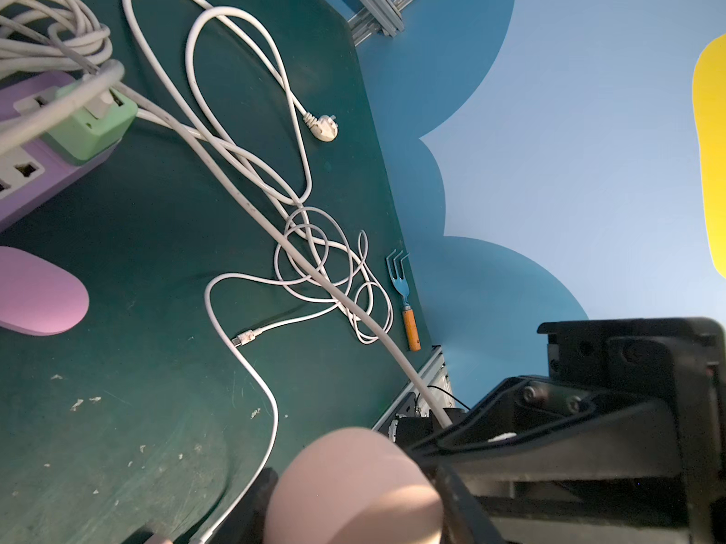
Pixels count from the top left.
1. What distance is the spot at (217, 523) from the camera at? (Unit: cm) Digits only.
25.3
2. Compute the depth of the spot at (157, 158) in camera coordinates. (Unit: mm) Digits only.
282
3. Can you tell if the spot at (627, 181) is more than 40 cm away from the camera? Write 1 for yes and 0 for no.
1
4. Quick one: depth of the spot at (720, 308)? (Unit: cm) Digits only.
52.1
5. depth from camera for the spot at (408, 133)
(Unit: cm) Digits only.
70.1
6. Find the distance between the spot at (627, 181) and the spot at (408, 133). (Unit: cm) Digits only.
40.9
